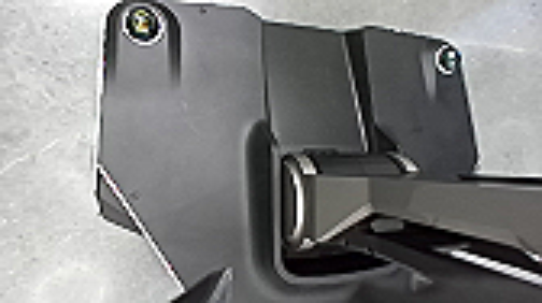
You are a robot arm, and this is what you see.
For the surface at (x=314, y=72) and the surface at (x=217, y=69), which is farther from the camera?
surface at (x=314, y=72)

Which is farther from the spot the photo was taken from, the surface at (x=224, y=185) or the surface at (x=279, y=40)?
surface at (x=279, y=40)

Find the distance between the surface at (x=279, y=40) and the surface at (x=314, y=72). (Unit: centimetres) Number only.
8.5

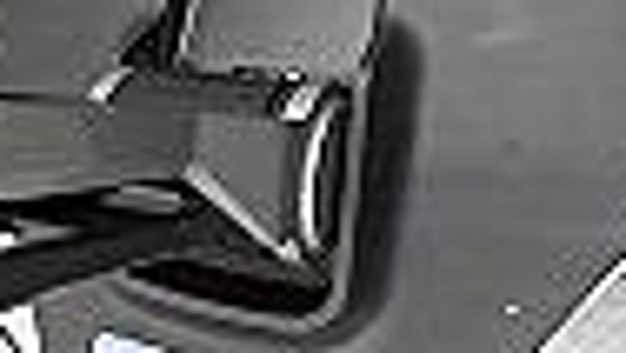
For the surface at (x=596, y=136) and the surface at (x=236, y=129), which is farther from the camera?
surface at (x=596, y=136)

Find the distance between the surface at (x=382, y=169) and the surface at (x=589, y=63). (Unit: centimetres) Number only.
14.7

